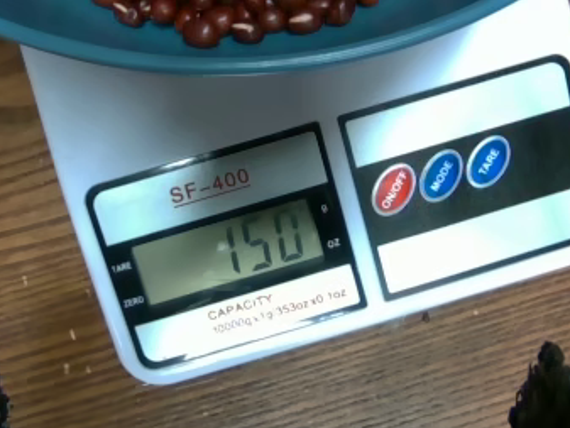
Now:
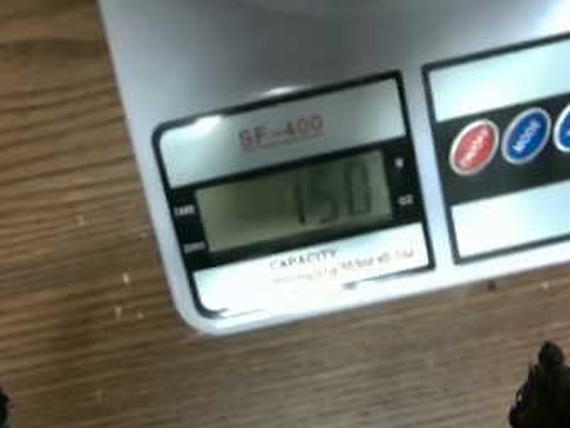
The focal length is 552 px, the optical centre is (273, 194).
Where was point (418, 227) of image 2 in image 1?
[347, 268]
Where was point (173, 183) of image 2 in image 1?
[109, 242]
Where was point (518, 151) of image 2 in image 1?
[435, 190]
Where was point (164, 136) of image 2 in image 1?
[98, 197]
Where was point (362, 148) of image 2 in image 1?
[288, 197]
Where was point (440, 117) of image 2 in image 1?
[360, 163]
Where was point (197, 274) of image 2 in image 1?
[138, 328]
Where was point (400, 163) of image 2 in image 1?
[325, 208]
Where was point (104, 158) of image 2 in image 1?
[45, 218]
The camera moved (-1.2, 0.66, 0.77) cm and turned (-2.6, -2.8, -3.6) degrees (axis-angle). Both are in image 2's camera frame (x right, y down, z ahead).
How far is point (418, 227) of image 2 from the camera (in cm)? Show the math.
In image 1: (347, 268)
Lens distortion: small
Corrected for the turn = (347, 268) rotated by (2.6, 2.8, 3.6) degrees = (370, 248)
Shift in x = 370 - 418 = -48 px
Pixels from centre = 370 - 273 = 97 px
Depth = (focal length × move right - pixels from centre × move ahead) / shift = (552 × (-1.2) - 97 × 0.77) / (-48) = (-662.4 - 74.69) / (-48) = -737.09 / (-48) = 15.4 cm
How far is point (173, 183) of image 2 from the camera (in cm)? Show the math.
In image 1: (109, 242)
Lens distortion: small
Corrected for the turn = (109, 242) rotated by (2.6, 2.8, 3.6) degrees = (136, 207)
Shift in x = 136 - 173 = -37 px
Pixels from centre = 136 - 273 = -137 px
Depth = (focal length × move right - pixels from centre × move ahead) / shift = (552 × (-1.2) - (-137) × 0.77) / (-37) = (-662.4 - (-105.49)) / (-37) = -556.91 / (-37) = 15.1 cm
